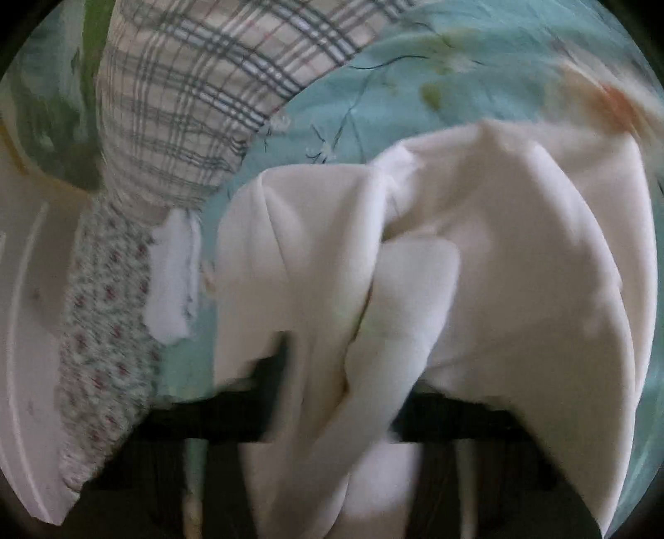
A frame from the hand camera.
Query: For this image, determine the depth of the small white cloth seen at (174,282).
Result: 20.4 inches, roughly.
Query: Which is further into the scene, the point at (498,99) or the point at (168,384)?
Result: The point at (168,384) is farther.
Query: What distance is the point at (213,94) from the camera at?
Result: Roughly 9.8 inches from the viewpoint.
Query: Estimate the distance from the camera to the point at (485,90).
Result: Close to 4.1 inches.
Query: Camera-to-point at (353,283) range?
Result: Estimated at 4.7 inches.
